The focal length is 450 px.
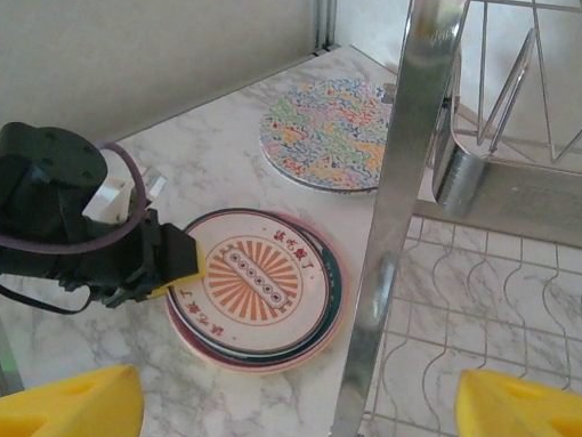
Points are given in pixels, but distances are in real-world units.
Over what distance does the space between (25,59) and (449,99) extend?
63.9 cm

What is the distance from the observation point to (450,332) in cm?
45.7

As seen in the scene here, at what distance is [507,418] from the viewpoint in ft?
0.24

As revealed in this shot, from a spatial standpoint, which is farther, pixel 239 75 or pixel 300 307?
pixel 239 75

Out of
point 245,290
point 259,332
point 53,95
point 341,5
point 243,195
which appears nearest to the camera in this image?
point 259,332

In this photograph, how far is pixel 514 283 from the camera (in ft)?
1.61

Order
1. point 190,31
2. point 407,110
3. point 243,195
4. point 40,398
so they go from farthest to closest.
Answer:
point 190,31 > point 243,195 > point 407,110 > point 40,398

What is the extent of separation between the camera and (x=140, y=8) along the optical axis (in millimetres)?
671

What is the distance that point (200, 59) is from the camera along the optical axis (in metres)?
0.79

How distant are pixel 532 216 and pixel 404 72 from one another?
0.236 feet

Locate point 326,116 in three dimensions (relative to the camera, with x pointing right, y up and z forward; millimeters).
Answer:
(57, 160, 705)

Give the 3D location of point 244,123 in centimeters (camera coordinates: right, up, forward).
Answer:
(-7.4, 15.3, 72.4)

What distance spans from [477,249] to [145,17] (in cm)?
58.1

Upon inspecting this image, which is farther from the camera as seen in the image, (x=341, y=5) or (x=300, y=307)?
(x=341, y=5)

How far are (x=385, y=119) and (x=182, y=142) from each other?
318 millimetres

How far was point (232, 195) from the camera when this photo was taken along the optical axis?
24.63 inches

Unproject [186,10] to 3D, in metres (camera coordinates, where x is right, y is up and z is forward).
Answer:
(-0.168, 0.334, 0.719)

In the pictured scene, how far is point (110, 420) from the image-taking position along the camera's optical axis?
0.08 meters

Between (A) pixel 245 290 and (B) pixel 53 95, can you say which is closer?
(A) pixel 245 290

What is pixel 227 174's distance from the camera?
652 mm

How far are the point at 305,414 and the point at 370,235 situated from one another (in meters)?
0.26

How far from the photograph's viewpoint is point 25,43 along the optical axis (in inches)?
23.83

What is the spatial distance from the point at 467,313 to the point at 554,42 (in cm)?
35.6
